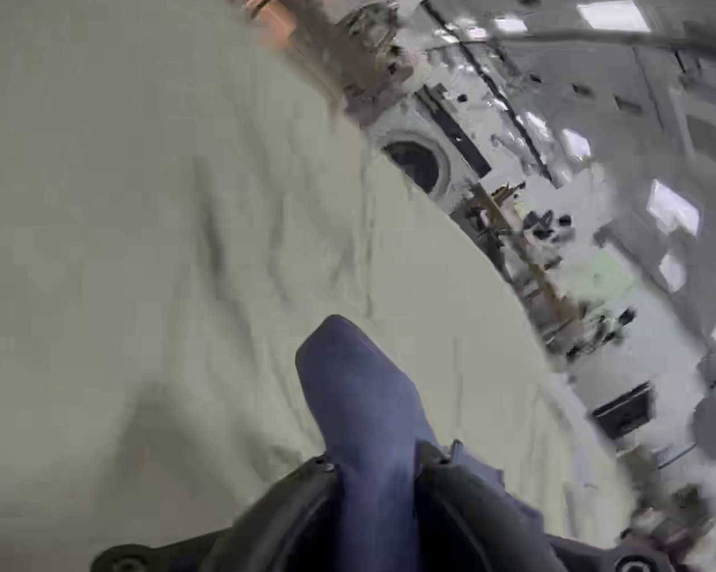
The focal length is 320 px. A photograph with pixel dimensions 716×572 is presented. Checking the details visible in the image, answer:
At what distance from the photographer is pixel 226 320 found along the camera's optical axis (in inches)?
9.45

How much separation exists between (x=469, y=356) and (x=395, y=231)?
11.39 inches

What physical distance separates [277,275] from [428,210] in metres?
0.84

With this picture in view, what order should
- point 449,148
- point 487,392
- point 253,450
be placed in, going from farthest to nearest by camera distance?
1. point 449,148
2. point 487,392
3. point 253,450

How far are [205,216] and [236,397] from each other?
0.16 meters

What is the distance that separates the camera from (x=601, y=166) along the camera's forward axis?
5.64 metres

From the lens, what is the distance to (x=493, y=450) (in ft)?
1.45

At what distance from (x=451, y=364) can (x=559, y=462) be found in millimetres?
487

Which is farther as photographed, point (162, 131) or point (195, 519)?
point (162, 131)

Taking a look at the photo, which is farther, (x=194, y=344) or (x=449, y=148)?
(x=449, y=148)

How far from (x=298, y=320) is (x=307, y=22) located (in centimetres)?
158.3

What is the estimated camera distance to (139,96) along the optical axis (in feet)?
0.86

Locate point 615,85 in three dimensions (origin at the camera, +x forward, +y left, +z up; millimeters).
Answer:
(5066, -5979, 4915)

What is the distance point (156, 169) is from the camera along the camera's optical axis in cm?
24.7

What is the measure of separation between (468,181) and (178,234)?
163.2cm

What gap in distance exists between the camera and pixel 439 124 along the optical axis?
1.42m

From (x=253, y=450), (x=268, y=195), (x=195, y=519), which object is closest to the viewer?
(x=195, y=519)

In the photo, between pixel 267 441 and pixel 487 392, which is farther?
pixel 487 392

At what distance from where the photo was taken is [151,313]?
0.652 feet

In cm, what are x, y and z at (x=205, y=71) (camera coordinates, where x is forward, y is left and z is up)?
(39.2, 23.7, 33.0)

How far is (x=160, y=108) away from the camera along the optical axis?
0.918 ft

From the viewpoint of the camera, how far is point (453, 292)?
723 millimetres

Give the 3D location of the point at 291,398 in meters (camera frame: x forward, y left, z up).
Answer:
(0.246, 0.054, -0.090)
